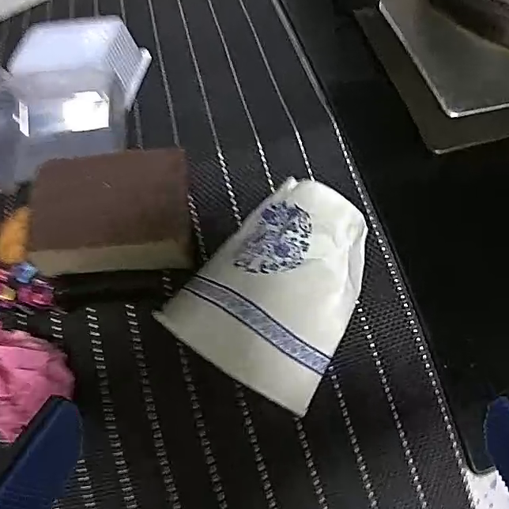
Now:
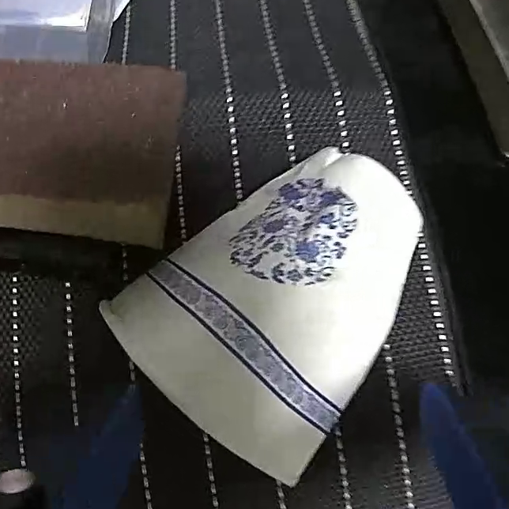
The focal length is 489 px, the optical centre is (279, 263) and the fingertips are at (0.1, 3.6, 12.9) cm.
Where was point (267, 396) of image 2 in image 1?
[278, 355]
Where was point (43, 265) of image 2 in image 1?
[112, 293]
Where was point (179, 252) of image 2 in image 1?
[203, 269]
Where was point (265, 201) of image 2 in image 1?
[254, 223]
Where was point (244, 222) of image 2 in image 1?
[242, 240]
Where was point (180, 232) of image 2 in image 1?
[201, 255]
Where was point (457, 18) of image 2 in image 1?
[384, 49]
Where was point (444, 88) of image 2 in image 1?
[382, 110]
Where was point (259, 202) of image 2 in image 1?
[250, 225]
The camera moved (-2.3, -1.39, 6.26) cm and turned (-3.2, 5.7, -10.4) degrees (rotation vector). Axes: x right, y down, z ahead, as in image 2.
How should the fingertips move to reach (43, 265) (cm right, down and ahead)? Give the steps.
Match in image 1: (112, 293)
Lens distortion: noticeable, but triangulation still works here
Corrected for the turn = (112, 293) rotated by (3.2, -5.7, 10.4) degrees = (56, 230)
Disparity in y = 230 − 265 = -35 px
Pixels from centre = 230 − 263 = -33 px
Depth = (focal length × move down − pixels from centre × move ahead) ÷ disparity = (489 × (-1.39) − (-33) × 6.26) ÷ (-35) = (-679.71 − (-206.58)) ÷ (-35) = -473.13 ÷ (-35) = 13.5 cm
Right of the camera ≈ -7.1 cm
Down from the camera ≈ 0.0 cm
From the fingertips = (right, down, depth) − fingertips = (-7.1, 0.0, 13.5) − (0.1, 3.6, 12.9) = (-7.2, -3.6, 0.6) cm
Is that point where the fingertips would close? no
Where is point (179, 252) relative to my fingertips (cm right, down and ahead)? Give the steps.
Match in image 1: (203, 269)
Lens distortion: small
Corrected for the turn = (203, 269) rotated by (3.2, -5.7, 10.4) degrees = (155, 223)
Disparity in y = 223 − 252 = -29 px
Pixels from centre = 223 − 263 = -40 px
Depth = (focal length × move down − pixels from centre × move ahead) ÷ disparity = (489 × (-1.39) − (-40) × 6.26) ÷ (-29) = (-679.71 − (-250.4)) ÷ (-29) = -429.31 ÷ (-29) = 14.8 cm
Right of the camera = (x − centre x) × depth ÷ focal length = (179 − 279) × 14.8 ÷ 489 = -3.0 cm
Down from the camera = (y − centre y) × depth ÷ focal length = (252 − 263) × 14.8 ÷ 489 = -0.3 cm
From the fingertips = (right, down, depth) − fingertips = (-3.0, -0.3, 14.8) − (0.1, 3.6, 12.9) = (-3.1, -3.9, 1.9) cm
Is that point where the fingertips would close? no
